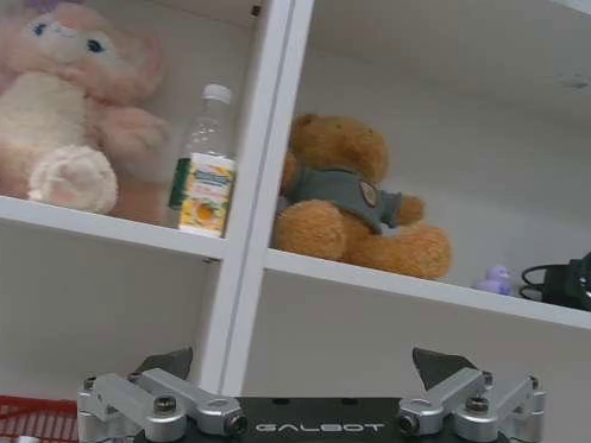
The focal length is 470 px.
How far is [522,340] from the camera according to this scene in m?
0.753

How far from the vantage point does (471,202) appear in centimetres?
76.3

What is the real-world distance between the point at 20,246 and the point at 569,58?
29.81 inches

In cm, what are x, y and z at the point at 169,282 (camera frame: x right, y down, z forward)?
(-17.3, 8.4, 63.0)

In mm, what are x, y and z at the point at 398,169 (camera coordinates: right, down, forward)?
(161, -81, 736)

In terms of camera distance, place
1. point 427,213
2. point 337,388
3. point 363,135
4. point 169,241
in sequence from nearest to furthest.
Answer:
point 169,241
point 363,135
point 337,388
point 427,213

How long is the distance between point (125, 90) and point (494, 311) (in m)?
0.480

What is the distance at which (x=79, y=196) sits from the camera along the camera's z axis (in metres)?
0.416

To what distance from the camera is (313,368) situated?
67.0 cm

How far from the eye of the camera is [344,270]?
0.442m

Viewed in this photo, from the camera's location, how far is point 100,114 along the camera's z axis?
0.533 m

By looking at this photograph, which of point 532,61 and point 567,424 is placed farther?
point 567,424

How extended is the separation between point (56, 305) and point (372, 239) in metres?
0.415

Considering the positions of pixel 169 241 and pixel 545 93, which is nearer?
pixel 169 241

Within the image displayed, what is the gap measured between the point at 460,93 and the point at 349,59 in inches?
7.64

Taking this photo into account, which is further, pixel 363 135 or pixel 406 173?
pixel 406 173

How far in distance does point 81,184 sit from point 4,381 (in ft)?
1.100

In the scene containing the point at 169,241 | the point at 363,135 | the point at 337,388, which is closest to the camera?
the point at 169,241

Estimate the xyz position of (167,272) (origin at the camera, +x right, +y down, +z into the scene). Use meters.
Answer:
(-0.176, 0.070, 0.630)

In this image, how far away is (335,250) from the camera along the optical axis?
1.508 ft

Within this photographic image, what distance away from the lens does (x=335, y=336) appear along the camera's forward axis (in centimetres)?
68.1

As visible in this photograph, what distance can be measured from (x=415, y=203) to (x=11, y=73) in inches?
20.02

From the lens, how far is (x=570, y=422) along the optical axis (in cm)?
76.2
